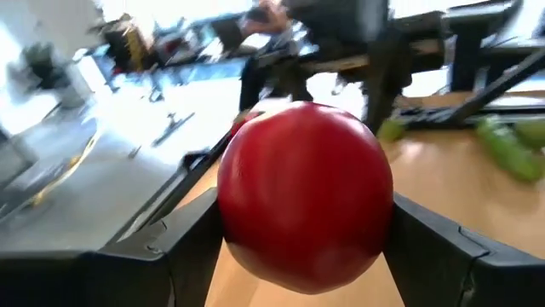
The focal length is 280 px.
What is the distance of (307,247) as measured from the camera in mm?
82

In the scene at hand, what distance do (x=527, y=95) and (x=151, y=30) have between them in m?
2.525

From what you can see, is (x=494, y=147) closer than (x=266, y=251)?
No

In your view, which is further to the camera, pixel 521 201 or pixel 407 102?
pixel 407 102

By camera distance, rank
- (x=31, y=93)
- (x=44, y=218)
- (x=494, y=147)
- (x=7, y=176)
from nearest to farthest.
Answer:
(x=494, y=147)
(x=44, y=218)
(x=7, y=176)
(x=31, y=93)

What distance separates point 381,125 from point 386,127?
0.378 meters

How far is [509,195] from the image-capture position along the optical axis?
0.405 meters

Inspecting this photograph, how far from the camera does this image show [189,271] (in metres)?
0.076

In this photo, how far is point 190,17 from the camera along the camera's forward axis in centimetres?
306.7

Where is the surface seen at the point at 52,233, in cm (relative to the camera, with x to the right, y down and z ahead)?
(-176.2, 60.4, 216.0)

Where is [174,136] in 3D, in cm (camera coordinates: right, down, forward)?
(-117.1, -24.4, 323.1)

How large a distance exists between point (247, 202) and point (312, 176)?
0.070 feet

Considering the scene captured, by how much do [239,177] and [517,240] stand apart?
1.389 feet

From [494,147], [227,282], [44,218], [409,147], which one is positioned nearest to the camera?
[227,282]

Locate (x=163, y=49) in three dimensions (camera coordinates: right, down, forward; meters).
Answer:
(-0.969, -0.933, 2.396)

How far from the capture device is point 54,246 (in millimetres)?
2003

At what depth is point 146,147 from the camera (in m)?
3.107

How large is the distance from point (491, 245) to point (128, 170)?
3.091 meters

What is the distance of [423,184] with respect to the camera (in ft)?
1.511

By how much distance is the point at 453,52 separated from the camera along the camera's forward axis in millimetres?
780

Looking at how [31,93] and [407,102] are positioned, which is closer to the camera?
[407,102]

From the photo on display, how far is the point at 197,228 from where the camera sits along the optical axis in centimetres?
8.0

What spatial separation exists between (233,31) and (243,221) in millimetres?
2380
